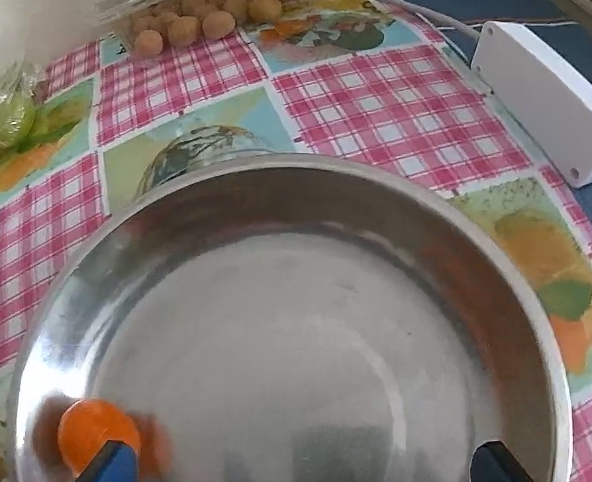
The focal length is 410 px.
closer: point (165, 342) or point (26, 196):
point (165, 342)
point (14, 463) → point (165, 342) length:
92 mm
point (123, 69) compared to point (120, 379), nearer:
point (120, 379)
which farther point (539, 471) or point (255, 263):
point (255, 263)
distance point (123, 69) to point (539, 471):
379 mm
point (14, 463) range from camera:
123 mm
point (120, 379) to point (255, 263) straight line:
84 mm
